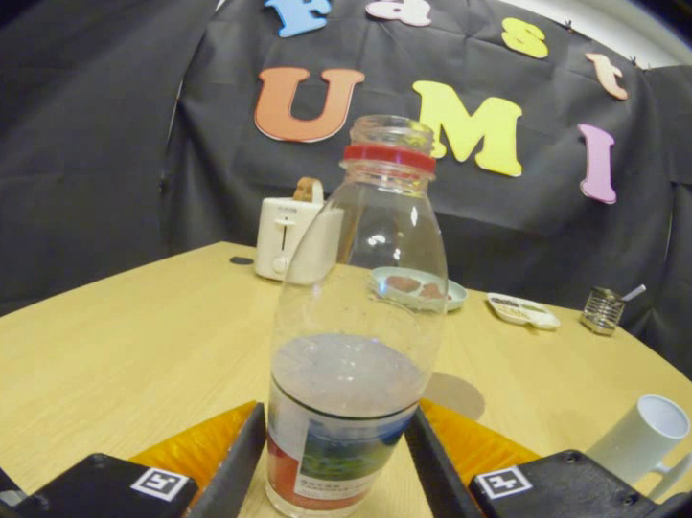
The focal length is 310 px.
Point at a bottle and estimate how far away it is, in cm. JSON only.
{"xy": [365, 282], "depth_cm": 8.8}
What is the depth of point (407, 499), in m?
0.14
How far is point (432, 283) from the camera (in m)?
0.09
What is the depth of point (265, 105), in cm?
68.5
